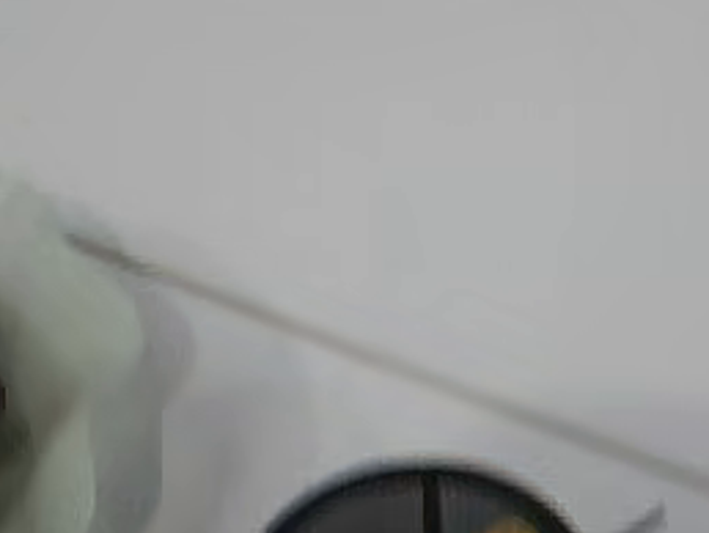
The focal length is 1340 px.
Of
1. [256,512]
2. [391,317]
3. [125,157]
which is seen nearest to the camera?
[256,512]

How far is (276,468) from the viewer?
0.442 meters

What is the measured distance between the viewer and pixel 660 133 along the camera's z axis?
0.527 m

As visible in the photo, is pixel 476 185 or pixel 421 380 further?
pixel 476 185

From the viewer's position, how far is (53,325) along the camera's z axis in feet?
1.460

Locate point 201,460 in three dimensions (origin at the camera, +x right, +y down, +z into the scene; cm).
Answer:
(-4.9, 6.3, 44.7)

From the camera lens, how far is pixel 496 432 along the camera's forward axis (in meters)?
0.442

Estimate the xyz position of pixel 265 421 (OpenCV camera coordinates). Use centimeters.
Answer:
(-2.9, 5.2, 45.5)

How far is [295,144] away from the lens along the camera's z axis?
1.766ft

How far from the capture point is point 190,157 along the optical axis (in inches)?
21.20

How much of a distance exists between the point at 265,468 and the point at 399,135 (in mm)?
157

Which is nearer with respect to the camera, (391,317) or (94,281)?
(94,281)

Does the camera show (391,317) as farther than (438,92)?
No

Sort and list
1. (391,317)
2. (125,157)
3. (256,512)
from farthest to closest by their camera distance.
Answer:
1. (125,157)
2. (391,317)
3. (256,512)

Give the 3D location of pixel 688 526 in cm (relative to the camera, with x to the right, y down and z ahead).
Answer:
(10.4, 8.2, 41.1)

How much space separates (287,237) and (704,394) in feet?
0.540

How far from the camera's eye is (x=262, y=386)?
464 mm

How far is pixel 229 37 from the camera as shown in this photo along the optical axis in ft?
1.910

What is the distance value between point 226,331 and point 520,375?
0.341ft

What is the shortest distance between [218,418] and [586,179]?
167 millimetres

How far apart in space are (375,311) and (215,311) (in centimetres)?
5.6

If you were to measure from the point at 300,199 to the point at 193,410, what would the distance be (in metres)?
0.100

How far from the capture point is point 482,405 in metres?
0.450
